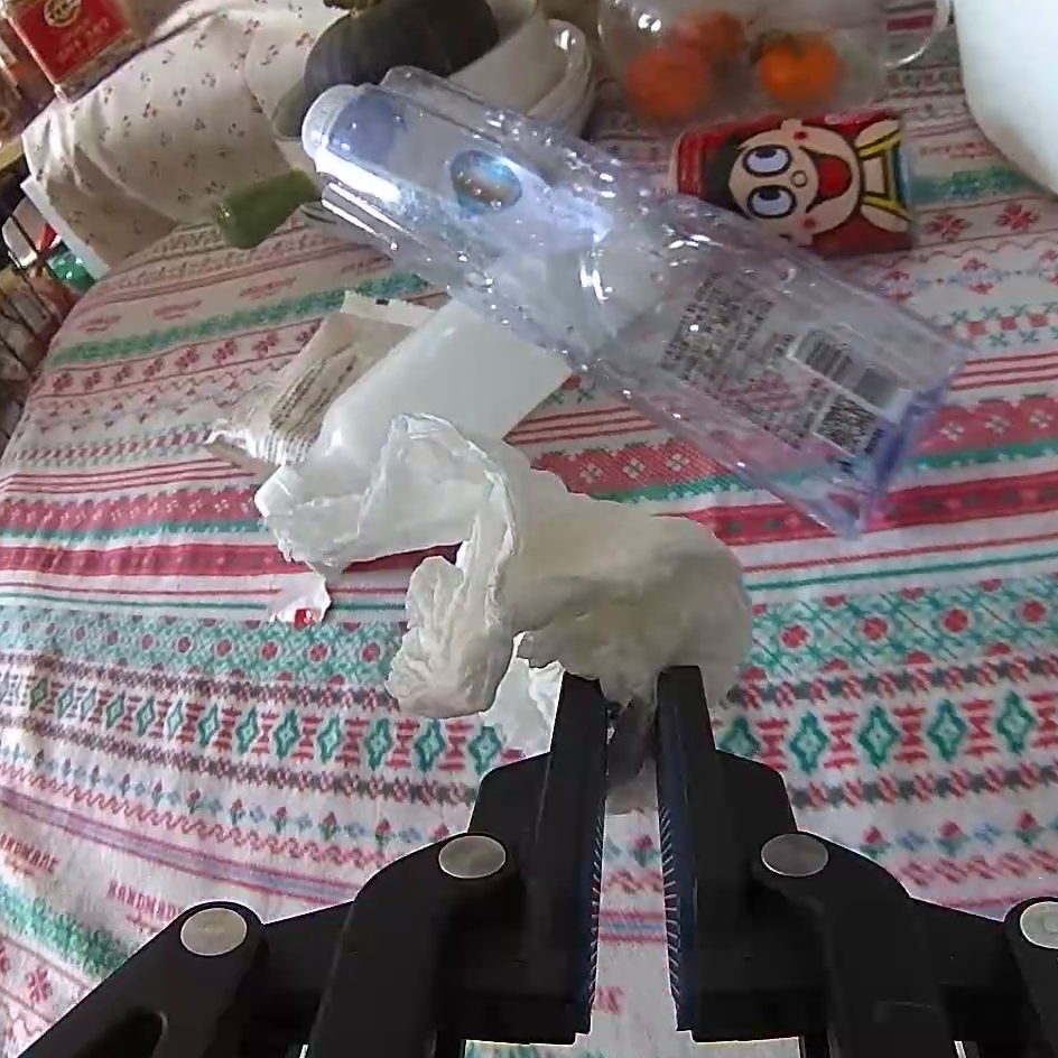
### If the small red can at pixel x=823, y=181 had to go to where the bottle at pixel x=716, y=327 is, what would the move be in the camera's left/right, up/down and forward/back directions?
Left by 2 inches; down by 3 inches; back by 3 inches

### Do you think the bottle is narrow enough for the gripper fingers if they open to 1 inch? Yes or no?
No

